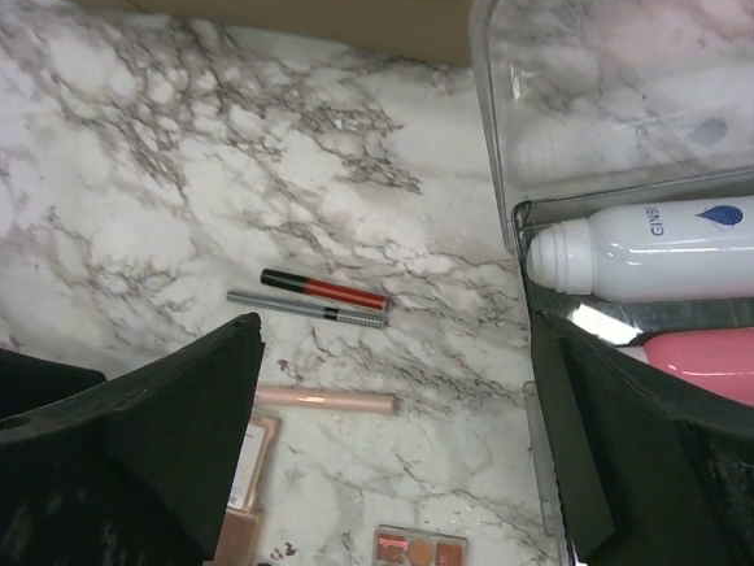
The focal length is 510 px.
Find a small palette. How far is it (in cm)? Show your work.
Pixel: (397, 545)
Edge pixels: (375, 545), (465, 545)
Apparent size = 465 - 375 = 90 px
True size ~ 6.4 cm
Depth = focal length * true size / apparent size = 510 * 6.4 / 90 = 36.3 cm
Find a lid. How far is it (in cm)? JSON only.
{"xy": [637, 65], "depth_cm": 37.2}
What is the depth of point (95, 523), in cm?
7.1
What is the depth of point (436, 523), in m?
0.36
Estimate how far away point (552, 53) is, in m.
0.39
